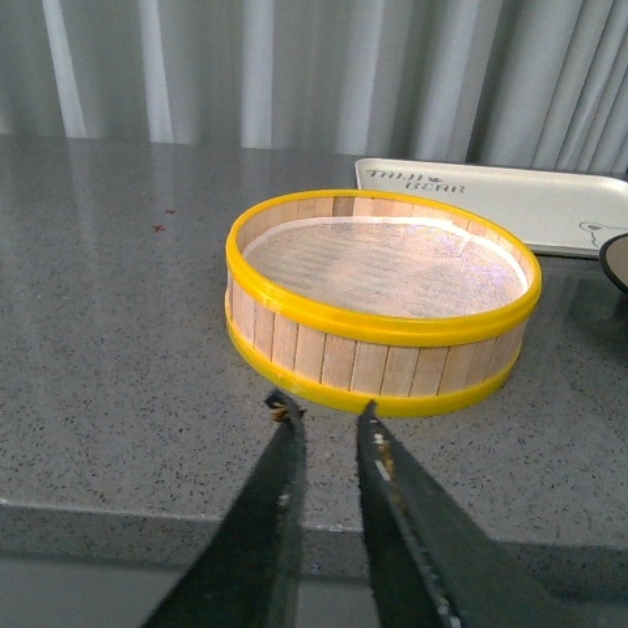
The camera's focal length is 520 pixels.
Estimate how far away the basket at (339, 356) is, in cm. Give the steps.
Physical size: about 18.6 cm
Edge pixels: (228, 285), (527, 321)
Size in the image = sqrt((527 - 228)^2 + (321 - 285)^2) = 301 px
Distance = focal length * physical size / size in the image = 520 * 18.6 / 301 = 32.1 cm
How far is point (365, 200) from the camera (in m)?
0.46
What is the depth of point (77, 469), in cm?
27.0
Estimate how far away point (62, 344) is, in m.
0.36
